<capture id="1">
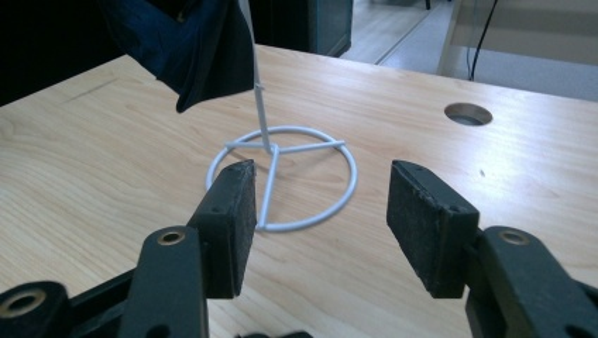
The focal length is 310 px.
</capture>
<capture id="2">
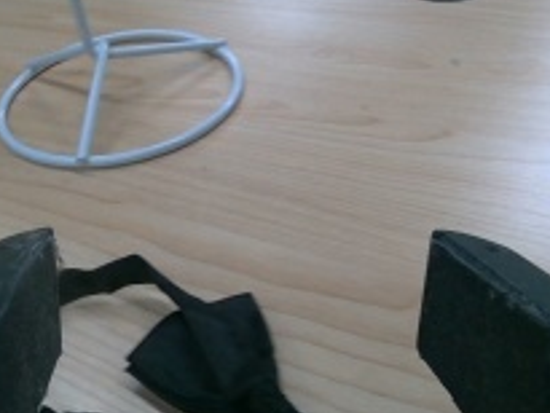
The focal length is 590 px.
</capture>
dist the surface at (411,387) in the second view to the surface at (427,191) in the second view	93 millimetres
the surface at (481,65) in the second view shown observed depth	322 millimetres
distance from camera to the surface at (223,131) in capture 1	341 millimetres
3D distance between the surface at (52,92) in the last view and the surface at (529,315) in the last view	306 millimetres
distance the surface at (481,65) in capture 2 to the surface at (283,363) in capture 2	208 millimetres
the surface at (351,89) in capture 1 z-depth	396 millimetres
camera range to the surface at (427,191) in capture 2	250 millimetres
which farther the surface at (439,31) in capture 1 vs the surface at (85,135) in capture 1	the surface at (439,31) in capture 1
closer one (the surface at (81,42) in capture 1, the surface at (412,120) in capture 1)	the surface at (412,120) in capture 1
